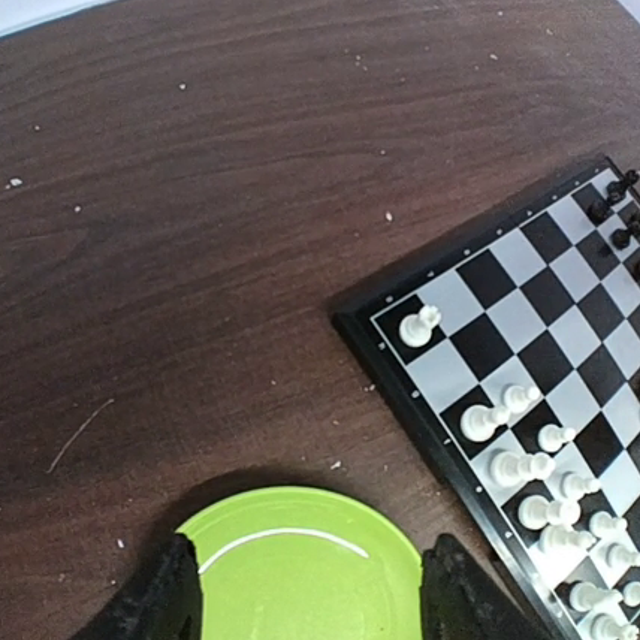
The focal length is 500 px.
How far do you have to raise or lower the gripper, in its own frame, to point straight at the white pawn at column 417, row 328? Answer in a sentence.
You'd move 38mm down.
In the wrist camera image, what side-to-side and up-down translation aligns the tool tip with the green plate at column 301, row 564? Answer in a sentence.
I'd say 5mm to the left and 131mm down.
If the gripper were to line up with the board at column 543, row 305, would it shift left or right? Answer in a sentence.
Pretty sure it's right.
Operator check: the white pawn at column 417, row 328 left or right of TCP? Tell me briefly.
Right, that's it.
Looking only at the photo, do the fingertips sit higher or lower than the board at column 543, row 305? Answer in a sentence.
The fingertips are lower in the photo.
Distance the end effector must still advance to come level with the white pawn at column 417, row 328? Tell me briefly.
About 173mm along the axis.
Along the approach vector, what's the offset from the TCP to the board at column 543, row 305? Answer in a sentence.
I'd say 204mm.
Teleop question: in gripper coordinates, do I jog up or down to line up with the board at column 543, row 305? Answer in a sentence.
It's down in the gripper's frame.
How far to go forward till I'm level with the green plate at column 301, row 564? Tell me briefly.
About 92mm, forward only.
